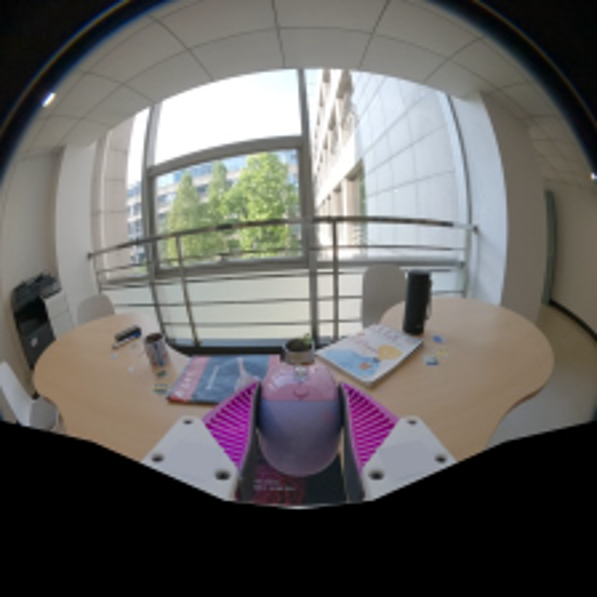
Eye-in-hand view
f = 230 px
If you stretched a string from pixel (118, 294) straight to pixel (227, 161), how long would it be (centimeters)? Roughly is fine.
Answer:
183 centimeters
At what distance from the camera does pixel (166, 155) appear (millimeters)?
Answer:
1635 millimeters
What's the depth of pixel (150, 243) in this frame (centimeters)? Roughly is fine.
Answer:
185 centimeters
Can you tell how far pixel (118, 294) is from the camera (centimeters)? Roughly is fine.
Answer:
201 centimeters
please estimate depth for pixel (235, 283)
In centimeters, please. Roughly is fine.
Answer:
193 centimeters
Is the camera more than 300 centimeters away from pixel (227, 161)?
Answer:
no
